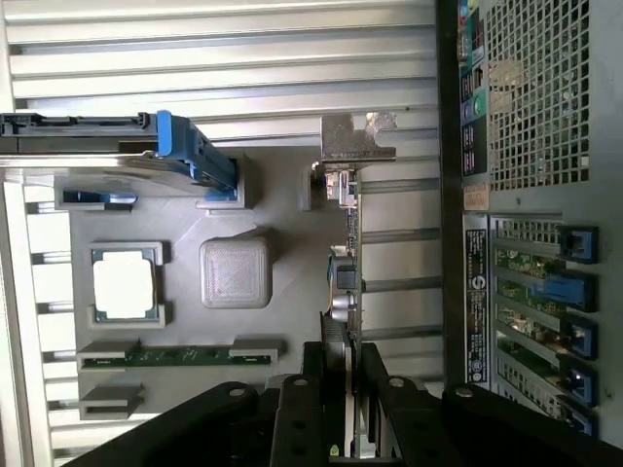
Compute the depth of the point at [346, 293] in camera coordinates. Answer: 6 inches
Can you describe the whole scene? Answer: Seen from above, a black gripper grasps an upright circuit card with a metal bracket. To its left, a grey holder on a ribbed metal surface carries a drive with a blue end, a square processor and a green memory stick. On the right is a metal chassis with perforated panels, slots and blue latches.
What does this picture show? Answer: A black gripper holds a circuit card with a metal bracket above a grey holder of computer parts, next to a metal computer chassis.
Give me the depth of the spot at pixel [195, 98]. Answer: 12 inches
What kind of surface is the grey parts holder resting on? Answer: It rests on a ribbed, silver-coloured metal surface.
Given the memory stick at [176, 357] and the blue-railed drive at [147, 157], return the one farther from the camera. Answer: the memory stick
How far away does the spot at pixel [120, 291] sit from the point where this was shot? Answer: 11 inches
